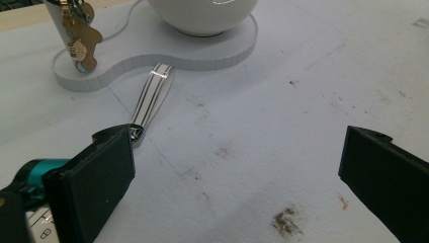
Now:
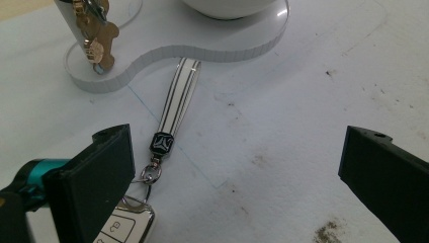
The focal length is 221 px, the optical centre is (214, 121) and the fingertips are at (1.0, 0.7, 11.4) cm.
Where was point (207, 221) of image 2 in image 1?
[169, 204]
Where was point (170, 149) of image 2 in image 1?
[139, 139]
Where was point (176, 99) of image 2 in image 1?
[148, 97]
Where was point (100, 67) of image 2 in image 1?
[82, 66]
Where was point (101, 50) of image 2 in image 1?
[84, 50]
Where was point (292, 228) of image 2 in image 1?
[251, 213]
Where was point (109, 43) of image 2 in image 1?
[93, 46]
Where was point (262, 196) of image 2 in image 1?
[224, 184]
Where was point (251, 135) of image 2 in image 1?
[217, 130]
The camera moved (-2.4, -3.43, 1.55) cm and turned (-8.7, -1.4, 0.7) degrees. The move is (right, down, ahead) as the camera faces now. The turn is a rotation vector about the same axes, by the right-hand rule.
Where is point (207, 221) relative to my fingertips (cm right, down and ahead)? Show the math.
Same point in image 1: (169, 204)
Lens distortion: small
Without the rotation = (169, 204) rotated by (8.7, 1.4, -0.7) degrees = (177, 168)
Disparity in y = 168 - 221 = -53 px
Pixels from centre = 168 - 121 = 47 px
Depth = (focal length × move down - pixels from centre × move ahead) / disparity = (221 × (-3.43) - 47 × 1.55) / (-53) = (-758.03 - 72.85) / (-53) = -830.88 / (-53) = 15.7 cm
Right of the camera = (x - centre x) × depth / focal length = (207 - 214) × 15.7 / 221 = -0.5 cm
Down from the camera = (y - centre y) × depth / focal length = (221 - 121) × 15.7 / 221 = 7.1 cm
Offset = (right, down, depth) - fingertips = (-0.5, 7.1, 15.7) - (1.0, 0.7, 11.4) = (-1.5, 6.4, 4.3) cm
Would closing now pinch that exact spot? no
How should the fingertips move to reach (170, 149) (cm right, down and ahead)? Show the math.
Same point in image 1: (139, 139)
Lens distortion: small
Without the rotation = (139, 139) rotated by (8.7, 1.4, -0.7) degrees = (145, 106)
Disparity in y = 106 - 149 = -43 px
Pixels from centre = 106 - 121 = -15 px
Depth = (focal length × move down - pixels from centre × move ahead) / disparity = (221 × (-3.43) - (-15) × 1.55) / (-43) = (-758.03 - (-23.25)) / (-43) = -734.78 / (-43) = 17.1 cm
Right of the camera = (x - centre x) × depth / focal length = (170 - 214) × 17.1 / 221 = -3.4 cm
Down from the camera = (y - centre y) × depth / focal length = (149 - 121) × 17.1 / 221 = 2.2 cm
Offset = (right, down, depth) - fingertips = (-3.4, 2.2, 17.1) - (1.0, 0.7, 11.4) = (-4.4, 1.5, 5.7) cm
Would closing now pinch that exact spot? no
